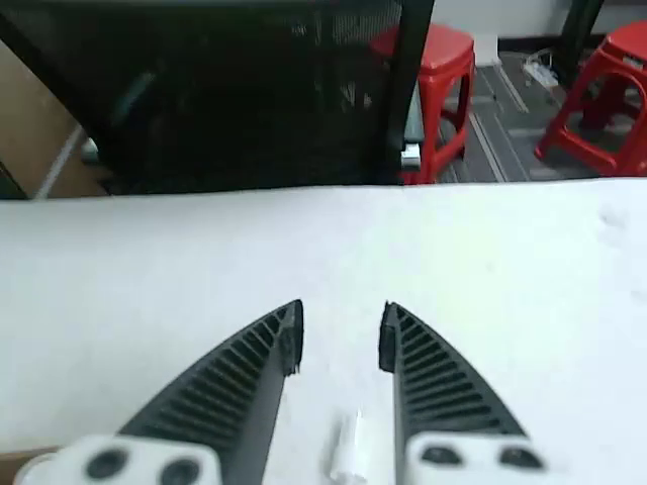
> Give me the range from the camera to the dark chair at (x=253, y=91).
About 54.6 cm.
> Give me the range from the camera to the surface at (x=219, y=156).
About 64.8 cm.
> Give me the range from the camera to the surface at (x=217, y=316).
About 37.2 cm.
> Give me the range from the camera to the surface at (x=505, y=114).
About 190.4 cm.
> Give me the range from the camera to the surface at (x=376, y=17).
About 43.6 cm.
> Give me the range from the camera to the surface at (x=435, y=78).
About 134.8 cm.
